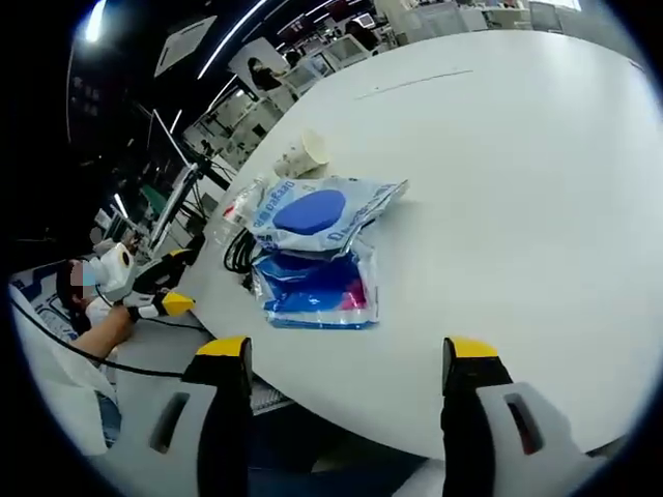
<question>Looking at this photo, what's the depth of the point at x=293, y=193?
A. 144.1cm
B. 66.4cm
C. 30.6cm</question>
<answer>C</answer>
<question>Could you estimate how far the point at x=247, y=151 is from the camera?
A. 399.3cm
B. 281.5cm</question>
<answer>A</answer>
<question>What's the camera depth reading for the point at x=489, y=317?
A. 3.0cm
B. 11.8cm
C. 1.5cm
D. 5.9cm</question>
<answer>B</answer>
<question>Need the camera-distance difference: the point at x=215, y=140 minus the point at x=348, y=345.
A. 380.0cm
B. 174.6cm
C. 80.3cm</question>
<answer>A</answer>
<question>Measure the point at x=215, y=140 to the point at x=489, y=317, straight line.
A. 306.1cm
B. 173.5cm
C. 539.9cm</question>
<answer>C</answer>
